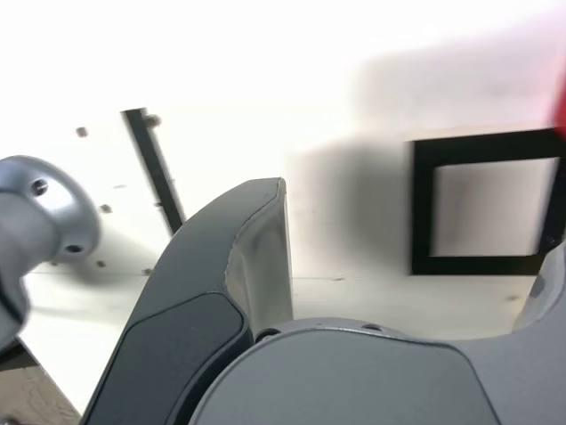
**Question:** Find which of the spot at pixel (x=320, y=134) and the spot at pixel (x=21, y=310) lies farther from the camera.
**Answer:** It would be the spot at pixel (x=21, y=310).

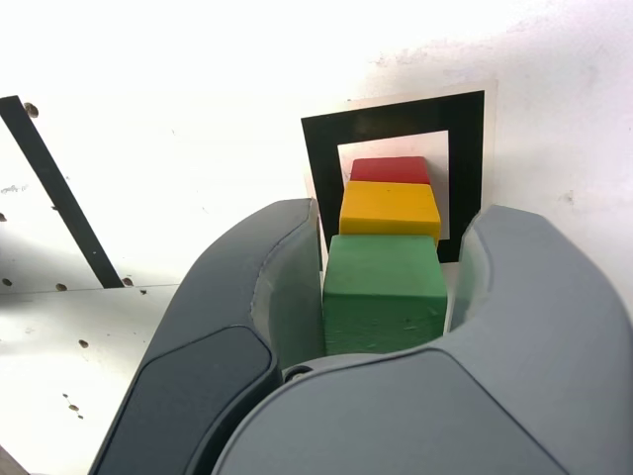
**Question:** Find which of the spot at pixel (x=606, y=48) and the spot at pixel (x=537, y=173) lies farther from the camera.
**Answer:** It would be the spot at pixel (x=537, y=173).

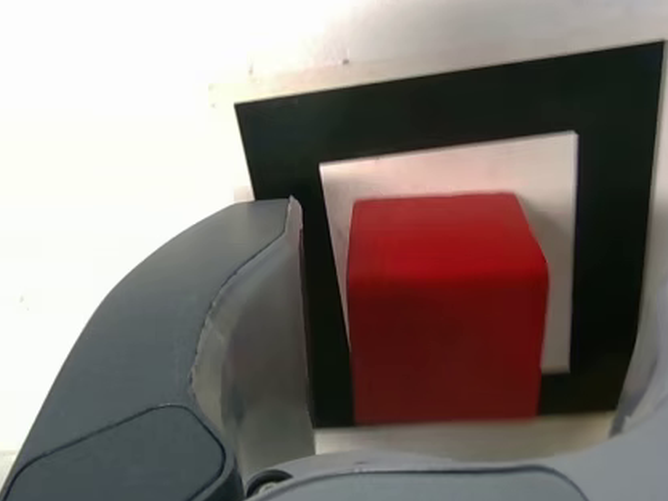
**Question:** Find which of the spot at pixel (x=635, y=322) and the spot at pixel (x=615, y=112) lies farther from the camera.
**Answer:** It would be the spot at pixel (x=635, y=322).

